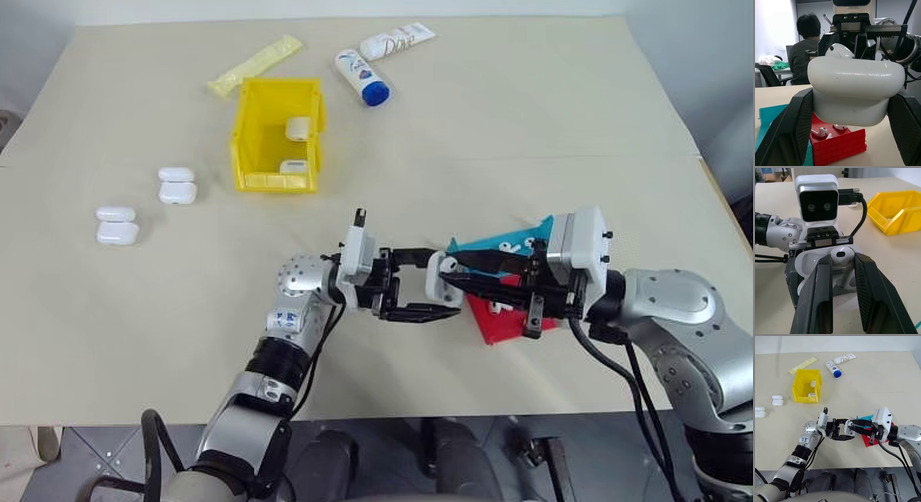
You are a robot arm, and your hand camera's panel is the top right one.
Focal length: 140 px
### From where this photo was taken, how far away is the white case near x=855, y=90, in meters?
0.073 m

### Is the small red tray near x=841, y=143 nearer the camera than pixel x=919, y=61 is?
yes

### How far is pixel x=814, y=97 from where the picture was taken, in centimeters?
9.1 cm

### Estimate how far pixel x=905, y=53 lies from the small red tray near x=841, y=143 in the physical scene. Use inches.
8.4 in

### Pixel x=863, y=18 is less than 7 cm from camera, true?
no

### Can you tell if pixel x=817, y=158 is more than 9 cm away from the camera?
yes

